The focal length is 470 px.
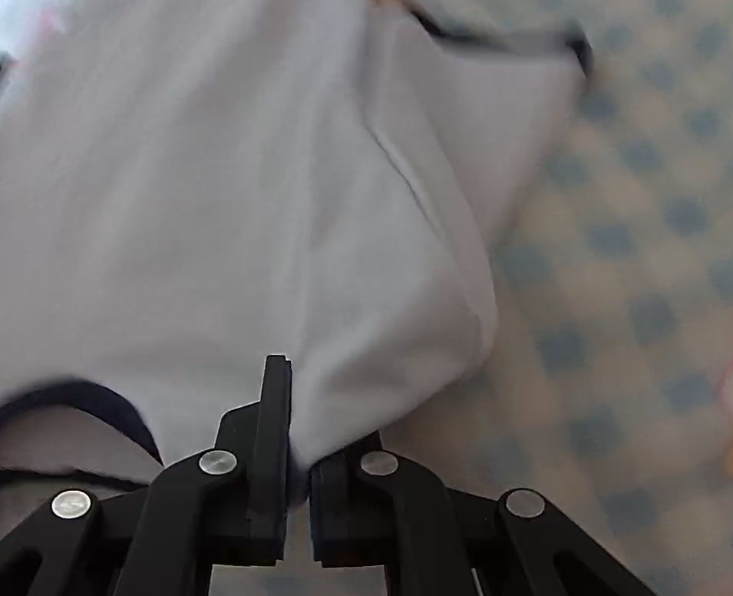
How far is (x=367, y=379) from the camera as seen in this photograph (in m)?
0.108

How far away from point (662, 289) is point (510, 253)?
5.4cm

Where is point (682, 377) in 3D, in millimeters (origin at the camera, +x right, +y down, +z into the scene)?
(97, 26, 119)

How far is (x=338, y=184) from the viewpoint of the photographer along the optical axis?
0.506 feet

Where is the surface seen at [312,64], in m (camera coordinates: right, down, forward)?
(-0.023, -0.110, 0.203)

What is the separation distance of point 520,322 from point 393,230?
0.052m

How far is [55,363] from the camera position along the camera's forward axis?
193 millimetres

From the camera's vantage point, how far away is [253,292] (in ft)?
0.564

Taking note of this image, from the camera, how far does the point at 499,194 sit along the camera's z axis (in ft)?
0.516

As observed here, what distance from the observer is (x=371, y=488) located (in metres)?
0.080

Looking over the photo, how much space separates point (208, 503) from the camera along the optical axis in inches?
2.90

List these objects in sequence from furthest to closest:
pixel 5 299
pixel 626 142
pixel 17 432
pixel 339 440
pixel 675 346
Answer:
1. pixel 5 299
2. pixel 17 432
3. pixel 626 142
4. pixel 675 346
5. pixel 339 440

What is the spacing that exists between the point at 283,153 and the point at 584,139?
12.2cm

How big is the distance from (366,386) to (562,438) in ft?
0.224

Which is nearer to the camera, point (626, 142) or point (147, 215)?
point (626, 142)

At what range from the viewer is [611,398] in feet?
0.420

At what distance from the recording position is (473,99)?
17.0cm

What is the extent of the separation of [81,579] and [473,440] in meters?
0.115

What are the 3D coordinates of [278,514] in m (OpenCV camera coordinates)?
(-0.014, 0.039, 0.076)

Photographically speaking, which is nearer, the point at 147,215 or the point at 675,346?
the point at 675,346

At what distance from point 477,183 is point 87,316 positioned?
0.181m

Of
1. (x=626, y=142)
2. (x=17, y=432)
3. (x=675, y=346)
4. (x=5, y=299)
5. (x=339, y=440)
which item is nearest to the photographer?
(x=339, y=440)

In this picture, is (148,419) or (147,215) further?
(147,215)
